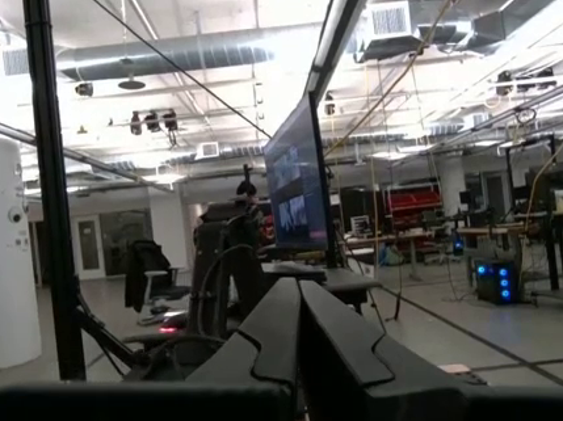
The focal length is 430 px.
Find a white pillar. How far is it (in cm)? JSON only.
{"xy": [449, 164], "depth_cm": 537.2}
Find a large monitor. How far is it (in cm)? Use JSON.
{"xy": [298, 185], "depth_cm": 132.6}
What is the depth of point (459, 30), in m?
3.611
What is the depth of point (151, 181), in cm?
513.1
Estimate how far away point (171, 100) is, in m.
4.916
